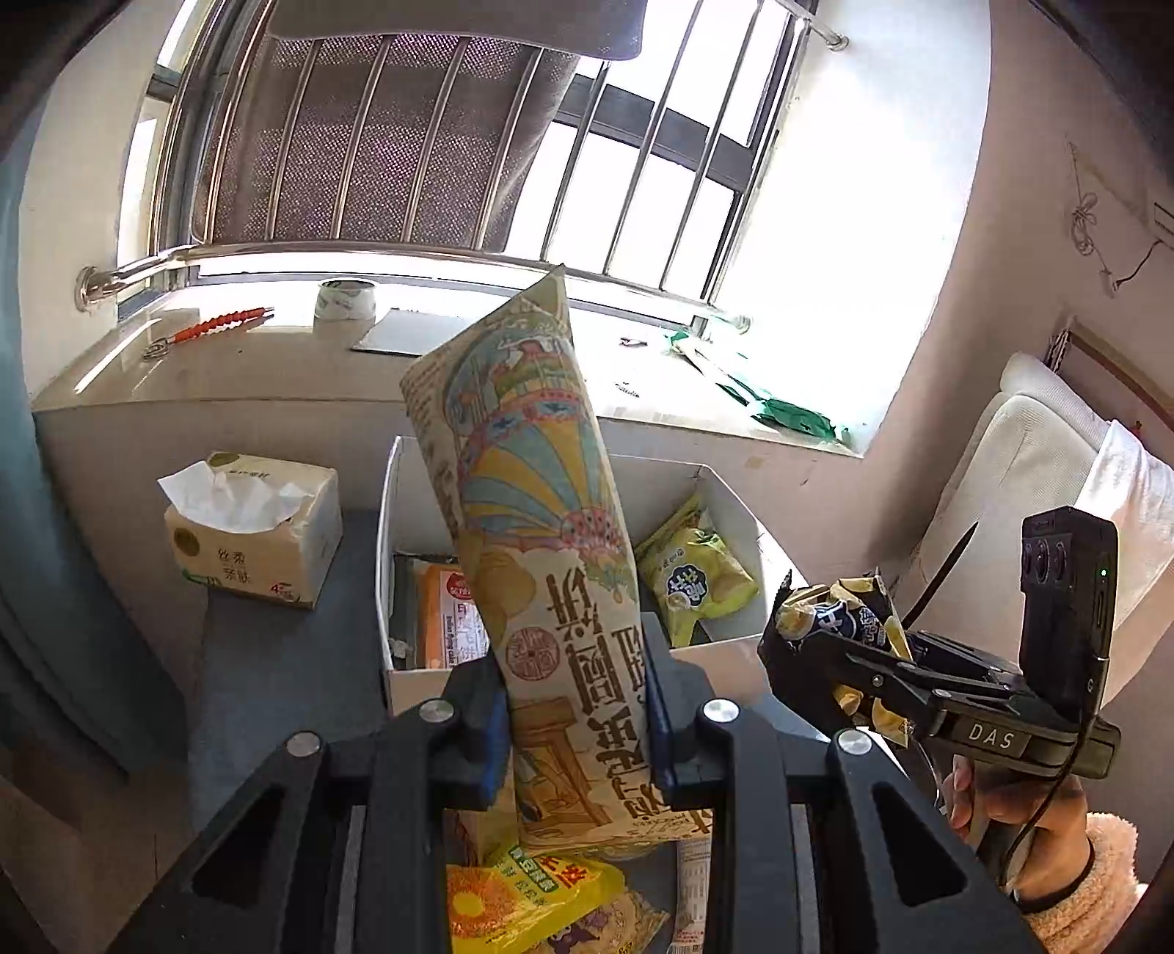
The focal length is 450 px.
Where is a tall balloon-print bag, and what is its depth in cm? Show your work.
Pixel: (542, 529)
Opposite edges: (471, 591), (631, 550)
Apparent size = sqrt((631 - 471)^2 + (591 - 550)^2) = 165 px
Physical size ≈ 3.7 cm
Depth = focal length * physical size / apparent size = 450 * 3.7 / 165 = 10.1 cm
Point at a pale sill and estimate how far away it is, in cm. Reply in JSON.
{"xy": [220, 381], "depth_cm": 32.2}
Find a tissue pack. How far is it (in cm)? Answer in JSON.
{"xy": [253, 533], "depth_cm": 24.2}
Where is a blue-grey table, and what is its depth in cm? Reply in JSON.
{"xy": [271, 660], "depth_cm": 26.1}
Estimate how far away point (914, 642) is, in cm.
18.7
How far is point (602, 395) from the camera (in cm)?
51.3
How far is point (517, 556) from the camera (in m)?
0.095
